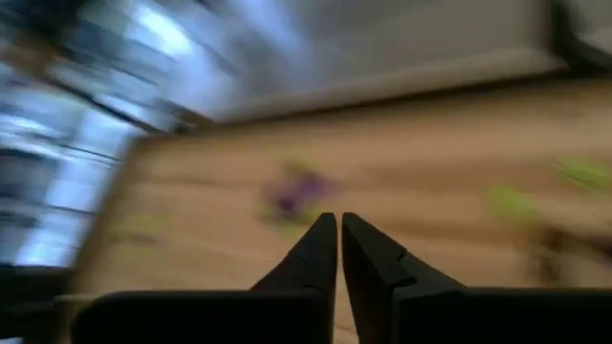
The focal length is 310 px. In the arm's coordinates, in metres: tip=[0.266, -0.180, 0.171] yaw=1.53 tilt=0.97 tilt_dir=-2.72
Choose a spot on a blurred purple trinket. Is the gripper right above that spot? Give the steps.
Blurred purple trinket: pixel (301, 191)
Spot straight below the gripper: (451, 282)
Gap right in the image ≈ -0.143 m
Gap up in the image ≈ 0.110 m
Image right, in the arm's axes = (cos(yaw), sin(yaw)) = (cos(1.53), sin(1.53)) = (0.041, 0.999)
Image up, in the arm's axes = (-sin(yaw), cos(yaw)) = (-0.999, 0.041)
Move = gap right · image right + gap up · image up = -0.143 · (0.041, 0.999) + 0.110 · (-0.999, 0.041) = (-0.116, -0.138) m
New position = tip + move = (0.266, -0.180) + (-0.116, -0.138) = (0.150, -0.318) m
Distance to move = √((-0.116)² + (-0.138)²) = 0.180 m
Lined up (within 0.02 m)? 0.180 ≥ 0.02, so no
